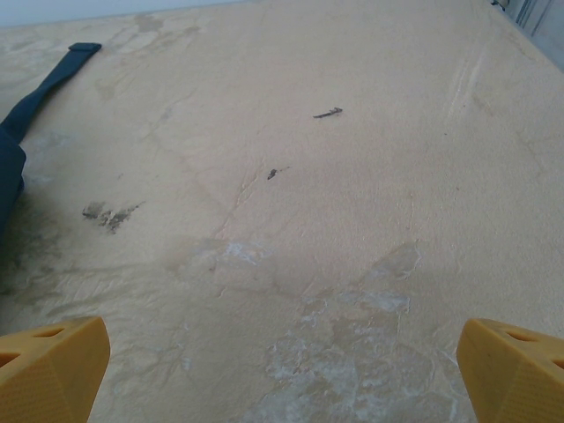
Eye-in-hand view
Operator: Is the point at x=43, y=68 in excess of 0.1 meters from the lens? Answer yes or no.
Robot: yes
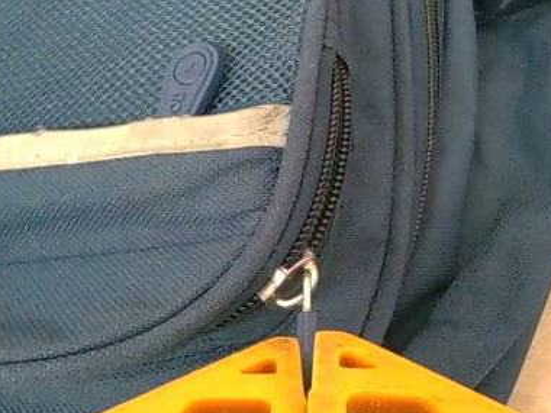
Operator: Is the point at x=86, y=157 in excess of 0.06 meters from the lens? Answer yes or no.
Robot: yes
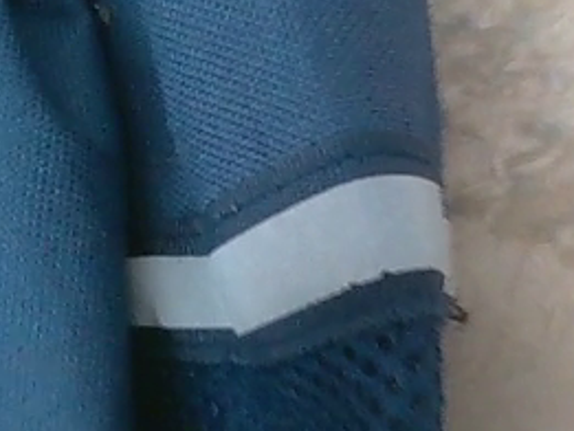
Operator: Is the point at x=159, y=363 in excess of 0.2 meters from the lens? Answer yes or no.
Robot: no
